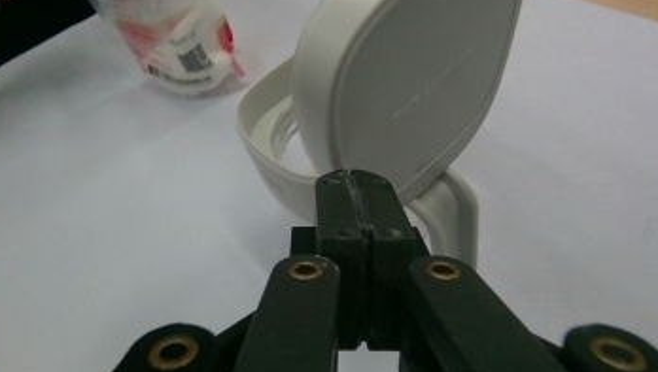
Q1. Let me know the depth of the spot at (171, 12). (in centimeters) A rough figure will do.
A1. About 29 cm.

Q2. Let me know the depth of the spot at (72, 240). (in centimeters) A rough figure will do.
A2. About 30 cm.

Q3. Let me know the depth of the spot at (21, 242). (in centimeters) A rough figure will do.
A3. About 31 cm.

